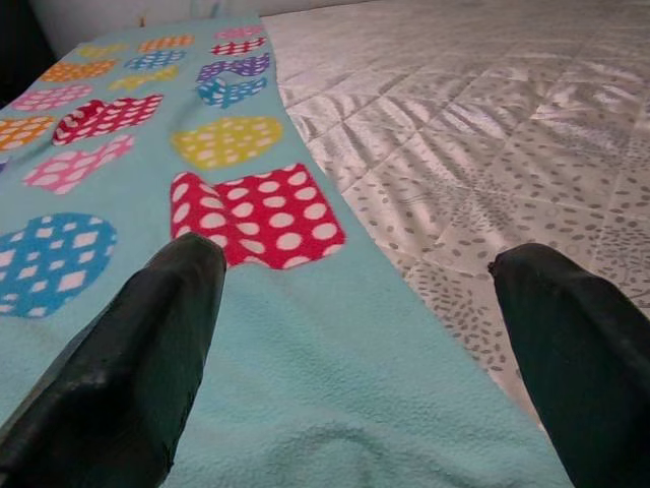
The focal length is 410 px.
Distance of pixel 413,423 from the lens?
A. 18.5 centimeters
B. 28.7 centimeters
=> A
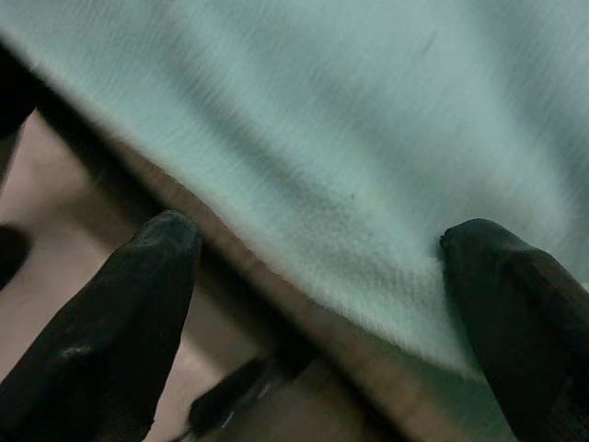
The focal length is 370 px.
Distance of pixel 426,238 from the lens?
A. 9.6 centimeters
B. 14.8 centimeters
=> A
